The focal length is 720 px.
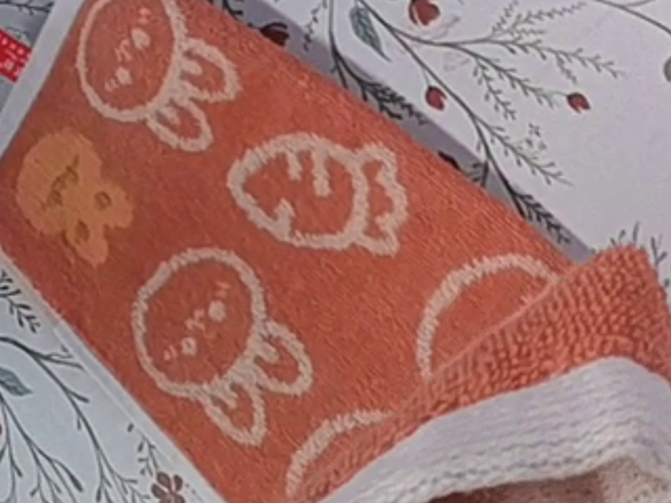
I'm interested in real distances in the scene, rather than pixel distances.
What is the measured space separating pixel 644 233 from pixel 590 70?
5.2 centimetres

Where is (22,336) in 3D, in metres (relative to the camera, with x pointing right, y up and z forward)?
(-0.120, -0.033, 0.256)

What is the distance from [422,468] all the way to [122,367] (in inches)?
6.65

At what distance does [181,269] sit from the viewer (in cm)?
23.1

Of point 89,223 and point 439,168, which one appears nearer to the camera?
point 439,168

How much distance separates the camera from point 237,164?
227mm

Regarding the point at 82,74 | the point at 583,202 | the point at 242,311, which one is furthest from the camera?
the point at 82,74

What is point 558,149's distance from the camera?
20.4 centimetres

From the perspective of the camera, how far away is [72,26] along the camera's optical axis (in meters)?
0.244

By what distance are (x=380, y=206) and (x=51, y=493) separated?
0.530ft

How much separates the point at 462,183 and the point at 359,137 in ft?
0.108

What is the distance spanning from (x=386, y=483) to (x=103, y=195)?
0.188 m

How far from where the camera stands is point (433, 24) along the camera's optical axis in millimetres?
222

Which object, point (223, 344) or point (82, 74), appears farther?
point (82, 74)

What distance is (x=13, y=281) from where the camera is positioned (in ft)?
0.856

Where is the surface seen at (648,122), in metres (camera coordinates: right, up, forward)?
(0.094, 0.037, 0.197)

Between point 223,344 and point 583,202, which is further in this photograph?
point 223,344

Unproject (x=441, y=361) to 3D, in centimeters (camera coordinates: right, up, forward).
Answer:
(3.0, -3.1, 20.1)

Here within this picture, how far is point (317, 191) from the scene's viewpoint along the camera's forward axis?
8.54 inches

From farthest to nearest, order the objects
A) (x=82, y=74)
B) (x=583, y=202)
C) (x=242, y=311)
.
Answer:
1. (x=82, y=74)
2. (x=242, y=311)
3. (x=583, y=202)

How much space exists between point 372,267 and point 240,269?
0.142 feet

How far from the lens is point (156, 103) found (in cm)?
23.5

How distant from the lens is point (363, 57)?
0.747ft
